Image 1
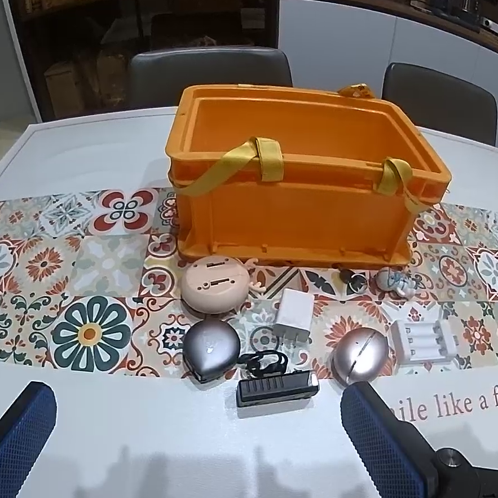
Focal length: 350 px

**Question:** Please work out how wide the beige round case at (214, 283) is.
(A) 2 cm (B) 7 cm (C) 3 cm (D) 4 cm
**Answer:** B

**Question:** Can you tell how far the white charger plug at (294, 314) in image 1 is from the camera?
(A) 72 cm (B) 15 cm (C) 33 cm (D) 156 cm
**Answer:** C

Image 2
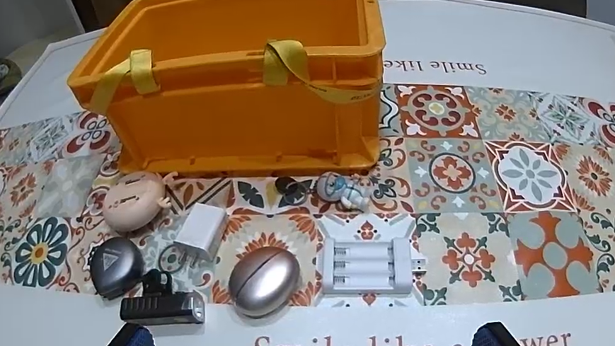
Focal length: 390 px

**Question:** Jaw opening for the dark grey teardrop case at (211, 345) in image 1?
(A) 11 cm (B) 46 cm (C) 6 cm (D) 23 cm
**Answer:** C

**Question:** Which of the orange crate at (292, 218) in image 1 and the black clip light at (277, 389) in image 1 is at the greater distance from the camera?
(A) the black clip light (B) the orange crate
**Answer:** B

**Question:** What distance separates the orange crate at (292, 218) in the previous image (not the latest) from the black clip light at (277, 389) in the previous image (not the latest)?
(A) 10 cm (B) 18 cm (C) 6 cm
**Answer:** B

